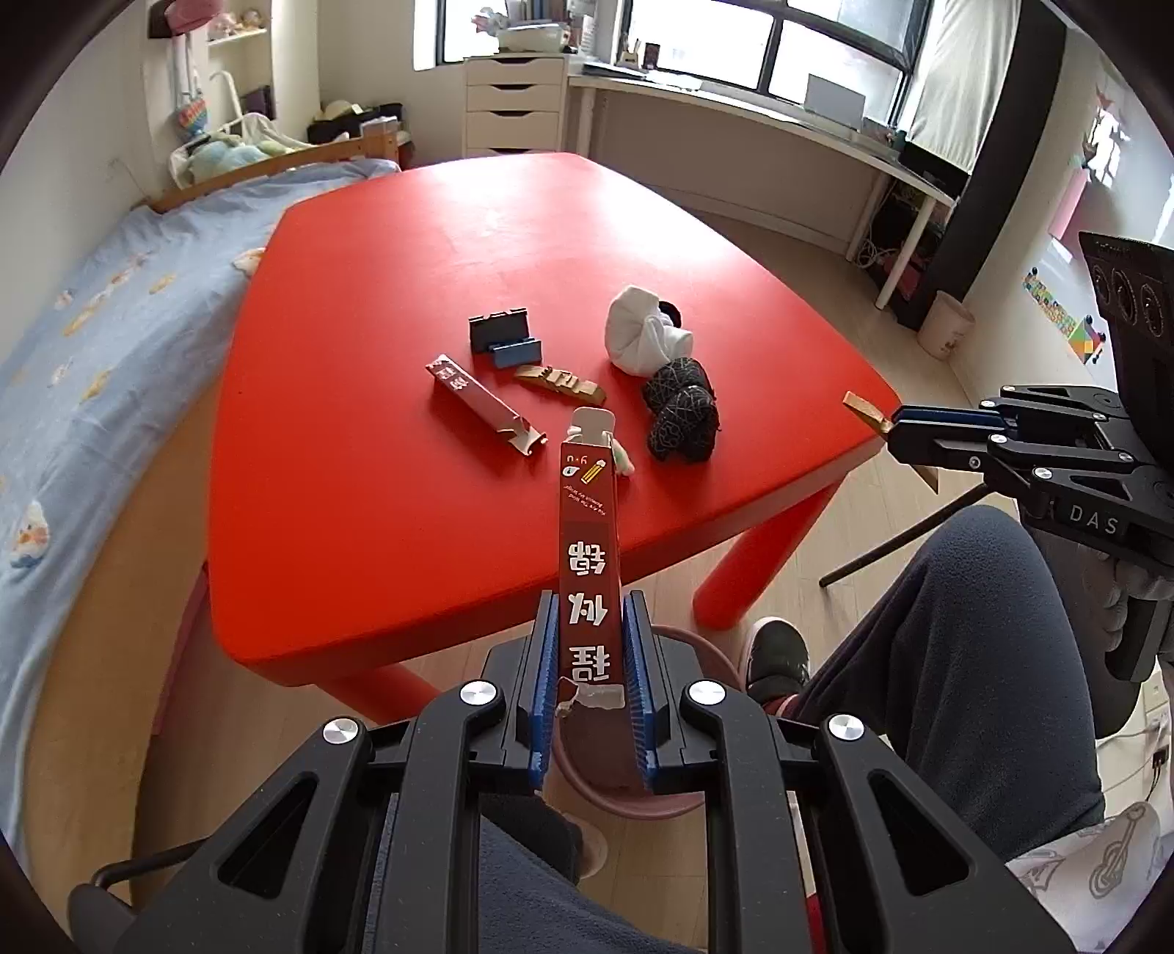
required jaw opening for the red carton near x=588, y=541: 16 millimetres
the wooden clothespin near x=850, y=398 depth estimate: 165 millimetres
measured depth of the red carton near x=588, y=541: 124 millimetres
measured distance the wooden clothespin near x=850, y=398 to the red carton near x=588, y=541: 128 millimetres
